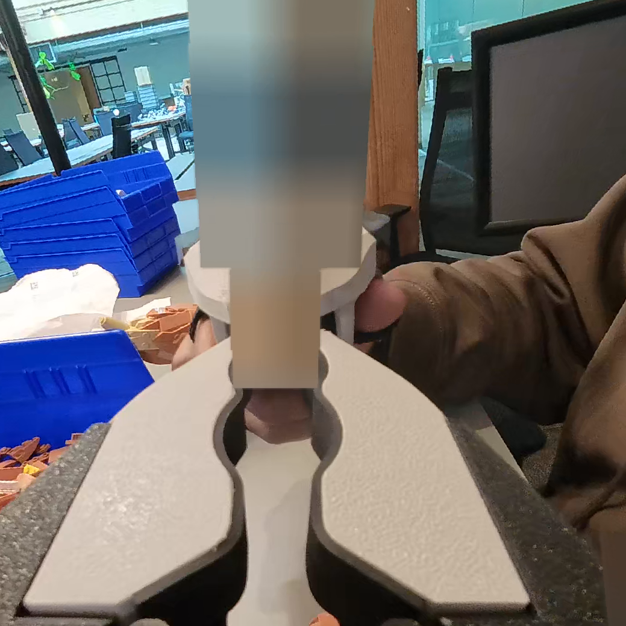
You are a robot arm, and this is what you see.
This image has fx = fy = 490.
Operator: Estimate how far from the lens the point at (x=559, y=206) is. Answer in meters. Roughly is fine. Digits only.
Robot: 0.9
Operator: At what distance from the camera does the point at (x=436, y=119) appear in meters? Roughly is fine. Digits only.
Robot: 1.7
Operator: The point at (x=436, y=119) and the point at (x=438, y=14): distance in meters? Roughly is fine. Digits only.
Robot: 3.7
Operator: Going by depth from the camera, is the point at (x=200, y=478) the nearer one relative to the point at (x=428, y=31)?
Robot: Yes.
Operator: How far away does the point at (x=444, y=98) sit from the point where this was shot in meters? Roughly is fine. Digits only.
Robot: 1.7
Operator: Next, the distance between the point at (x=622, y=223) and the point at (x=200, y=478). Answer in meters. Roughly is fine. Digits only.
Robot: 0.4
